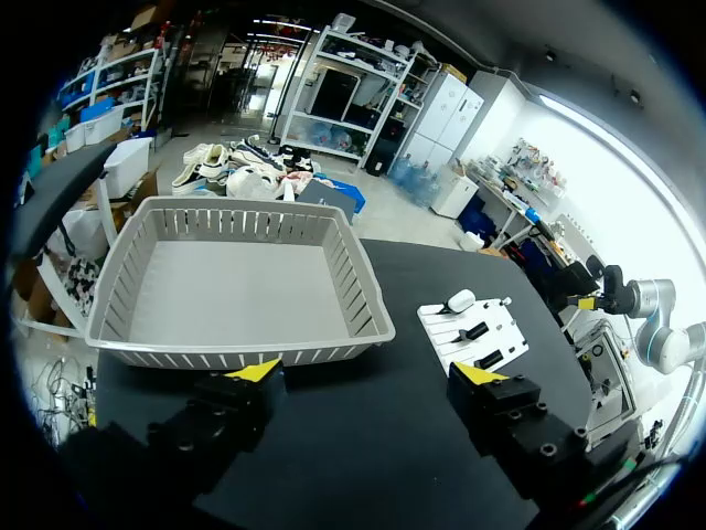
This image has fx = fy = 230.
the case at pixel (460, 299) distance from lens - 383mm
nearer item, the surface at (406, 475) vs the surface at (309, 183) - The surface at (406, 475)
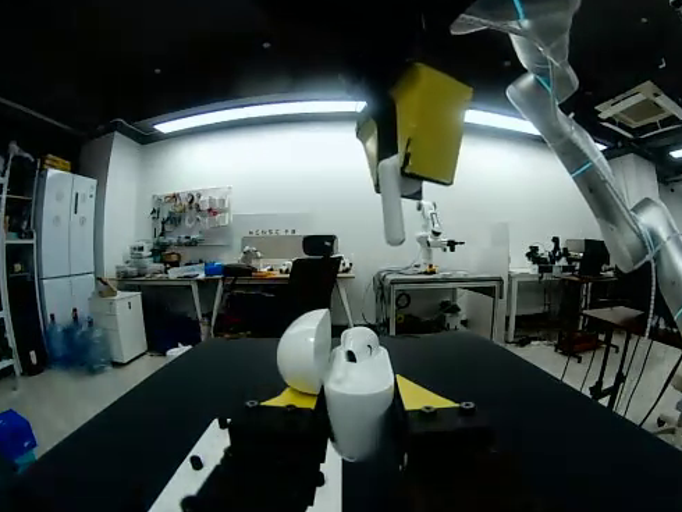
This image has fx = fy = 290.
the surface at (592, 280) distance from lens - 1849mm
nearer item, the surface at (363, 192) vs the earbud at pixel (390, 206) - The earbud at pixel (390, 206)
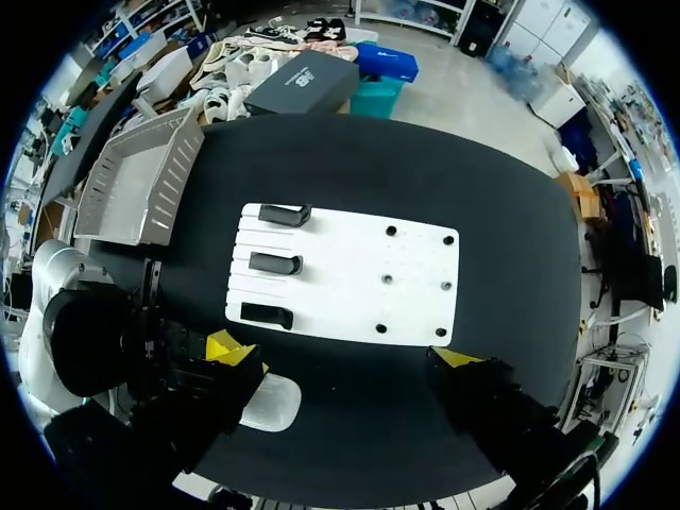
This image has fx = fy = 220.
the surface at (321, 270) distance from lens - 270mm
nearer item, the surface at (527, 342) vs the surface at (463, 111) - The surface at (527, 342)
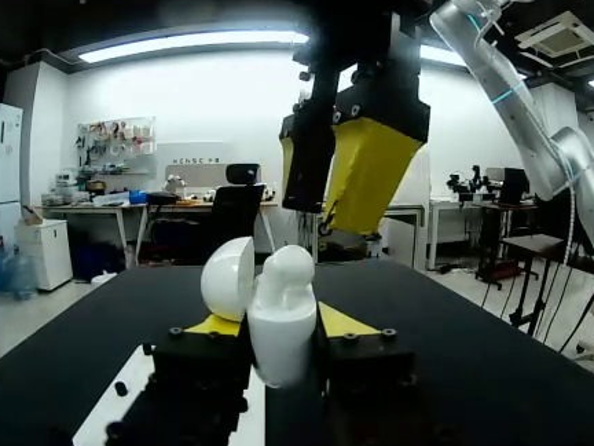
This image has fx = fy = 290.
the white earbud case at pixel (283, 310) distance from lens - 88mm
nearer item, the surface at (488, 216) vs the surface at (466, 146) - The surface at (488, 216)
